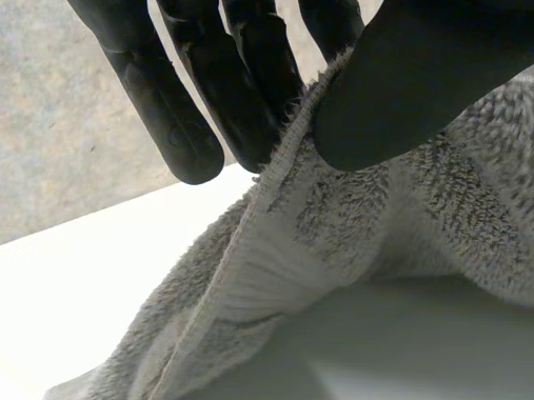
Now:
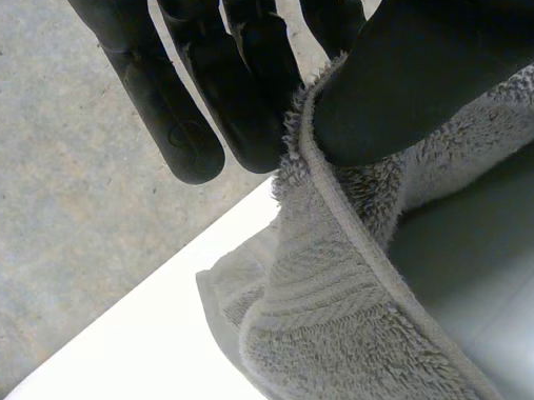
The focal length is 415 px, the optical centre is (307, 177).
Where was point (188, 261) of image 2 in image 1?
[98, 225]
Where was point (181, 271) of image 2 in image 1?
[88, 232]
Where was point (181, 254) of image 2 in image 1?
[96, 216]
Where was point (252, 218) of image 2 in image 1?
[172, 207]
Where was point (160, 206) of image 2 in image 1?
[93, 165]
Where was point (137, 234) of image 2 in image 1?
[61, 183]
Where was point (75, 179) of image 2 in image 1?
[18, 112]
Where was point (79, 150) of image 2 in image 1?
[33, 86]
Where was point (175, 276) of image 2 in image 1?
[80, 235]
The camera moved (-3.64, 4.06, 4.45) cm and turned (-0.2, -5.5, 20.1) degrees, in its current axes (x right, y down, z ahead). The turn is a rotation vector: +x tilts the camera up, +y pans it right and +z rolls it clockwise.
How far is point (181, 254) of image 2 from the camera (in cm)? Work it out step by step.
Match in image 1: (96, 216)
Lens distortion: small
With the camera's turn undone = (96, 216) rotated by (0.2, 5.5, -20.1) degrees = (168, 274)
Disparity in y = 274 - 254 = 20 px
Pixels from centre = 274 - 177 = 97 px
Depth = (focal length · move down - pixels from centre · move ahead) / disparity = (415 · 4.06 - 97 · 4.45) / 20 = (1684.9 - 431.65) / 20 = 1253.25 / 20 = 62.7 cm
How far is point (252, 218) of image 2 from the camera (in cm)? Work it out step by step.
Match in image 1: (172, 207)
Lens distortion: small
With the camera's turn undone = (172, 207) rotated by (0.2, 5.5, -20.1) degrees = (232, 242)
Disparity in y = 242 - 218 = 24 px
Pixels from centre = 242 - 177 = 65 px
Depth = (focal length · move down - pixels from centre · move ahead) / disparity = (415 · 4.06 - 65 · 4.45) / 24 = (1684.9 - 289.25) / 24 = 1395.65 / 24 = 58.2 cm
